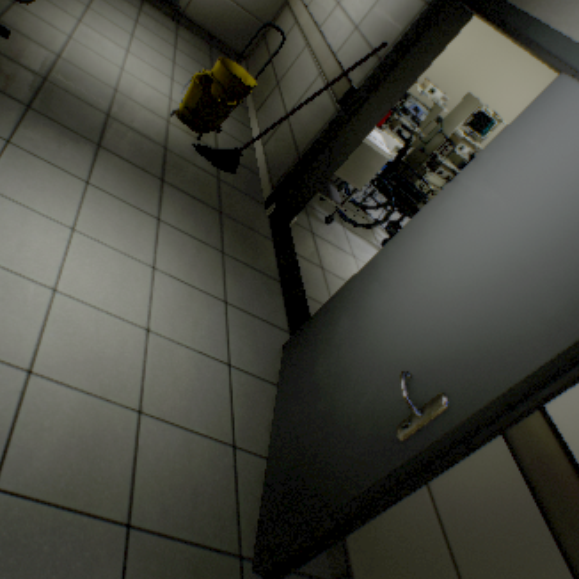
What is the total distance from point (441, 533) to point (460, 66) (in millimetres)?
7097

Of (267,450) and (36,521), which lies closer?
(36,521)

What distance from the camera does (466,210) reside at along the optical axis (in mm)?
2561

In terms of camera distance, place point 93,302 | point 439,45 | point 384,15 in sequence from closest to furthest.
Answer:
point 93,302, point 439,45, point 384,15

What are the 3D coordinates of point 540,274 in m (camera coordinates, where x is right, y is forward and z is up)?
(0.79, 1.90, 0.06)

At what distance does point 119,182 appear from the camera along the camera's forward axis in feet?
11.7

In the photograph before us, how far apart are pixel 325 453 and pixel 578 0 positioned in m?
2.48

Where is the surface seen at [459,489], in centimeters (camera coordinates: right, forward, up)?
(63, 229, -75)

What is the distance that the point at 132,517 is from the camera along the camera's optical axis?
6.98ft

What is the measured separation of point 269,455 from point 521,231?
150 cm

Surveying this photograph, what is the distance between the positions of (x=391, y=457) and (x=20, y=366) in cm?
145

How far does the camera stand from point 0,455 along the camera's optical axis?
1.93 meters

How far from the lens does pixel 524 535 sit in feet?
6.66

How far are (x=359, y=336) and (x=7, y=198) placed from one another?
1.90 m

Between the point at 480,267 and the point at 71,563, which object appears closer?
the point at 71,563

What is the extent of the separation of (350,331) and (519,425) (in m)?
0.89

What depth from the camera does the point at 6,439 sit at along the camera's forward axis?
1.98 meters

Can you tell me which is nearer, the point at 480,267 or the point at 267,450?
the point at 480,267

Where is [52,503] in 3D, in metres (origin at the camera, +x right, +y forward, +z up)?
(-0.83, 1.95, -0.73)

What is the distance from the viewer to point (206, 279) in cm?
348

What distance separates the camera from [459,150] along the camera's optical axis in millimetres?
7828

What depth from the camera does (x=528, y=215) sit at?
7.03 feet

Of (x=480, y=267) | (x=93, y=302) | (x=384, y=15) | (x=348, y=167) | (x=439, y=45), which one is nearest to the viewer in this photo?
(x=480, y=267)
